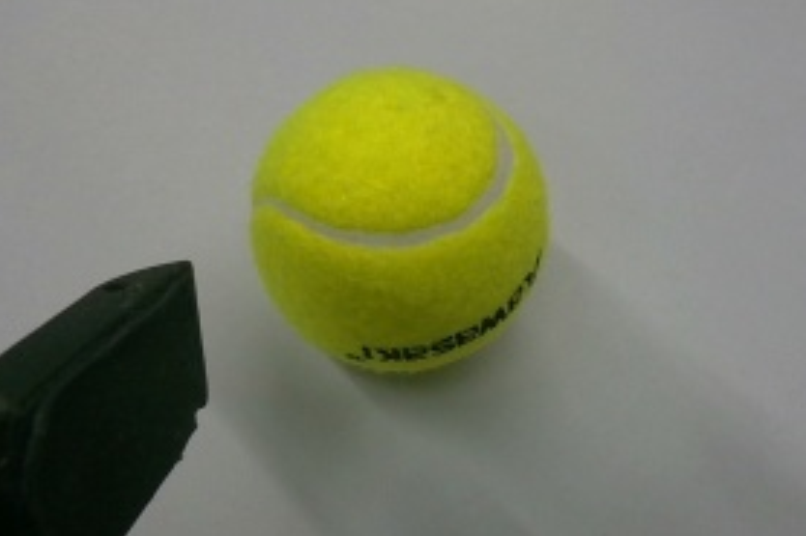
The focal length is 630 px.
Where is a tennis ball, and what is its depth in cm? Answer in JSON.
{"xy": [401, 212], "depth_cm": 11.1}
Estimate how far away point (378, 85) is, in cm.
12.2
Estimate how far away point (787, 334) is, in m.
0.17
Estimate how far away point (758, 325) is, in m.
0.17
